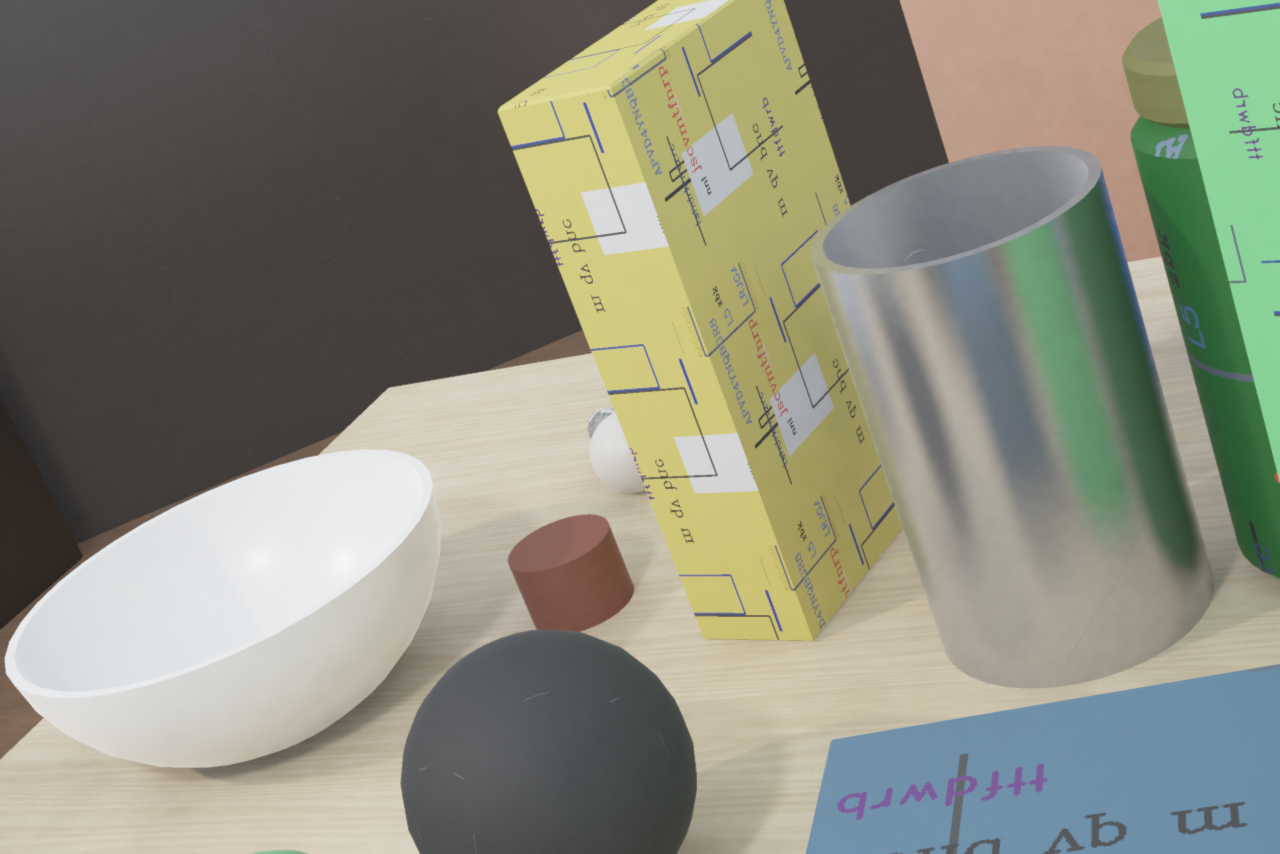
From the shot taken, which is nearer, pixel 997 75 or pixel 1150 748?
pixel 1150 748

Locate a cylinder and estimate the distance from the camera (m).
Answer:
(571, 573), 0.572 m

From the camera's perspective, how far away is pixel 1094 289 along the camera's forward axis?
436mm

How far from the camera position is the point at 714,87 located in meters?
0.50

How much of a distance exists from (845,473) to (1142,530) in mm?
106

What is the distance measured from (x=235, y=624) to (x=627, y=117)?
25.3 cm

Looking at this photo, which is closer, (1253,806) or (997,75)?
(1253,806)

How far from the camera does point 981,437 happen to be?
0.44m

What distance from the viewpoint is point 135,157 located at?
3.56 meters

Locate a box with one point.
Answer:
(714, 302)

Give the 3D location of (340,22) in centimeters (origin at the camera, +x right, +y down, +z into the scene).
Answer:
(-54.4, -73.5, 357.1)

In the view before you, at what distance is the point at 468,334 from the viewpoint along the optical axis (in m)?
3.80

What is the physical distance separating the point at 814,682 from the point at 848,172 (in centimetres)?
343.8

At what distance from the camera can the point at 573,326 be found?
3.85 m

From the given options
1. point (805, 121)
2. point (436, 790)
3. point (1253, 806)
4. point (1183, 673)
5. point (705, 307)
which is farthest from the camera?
point (805, 121)

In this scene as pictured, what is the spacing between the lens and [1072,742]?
1.110 feet

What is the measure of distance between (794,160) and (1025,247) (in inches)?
4.64

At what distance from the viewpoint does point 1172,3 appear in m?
0.33

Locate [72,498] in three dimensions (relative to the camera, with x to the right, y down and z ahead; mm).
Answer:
(-1075, 135, 3724)
